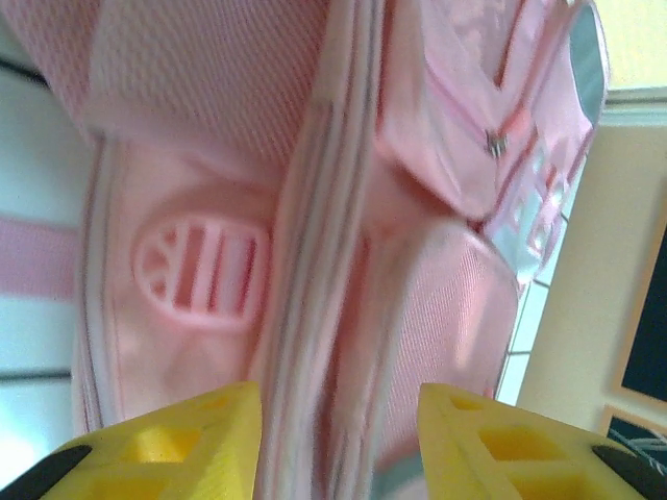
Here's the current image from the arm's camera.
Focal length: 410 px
The spot at column 193, row 445 sits 0.072 metres from the camera.
The spot at column 430, row 56 sits 0.151 metres from the camera.
The spot at column 608, row 332 sits 0.599 metres from the camera.
The spot at column 62, row 100 sits 0.129 metres from the camera.
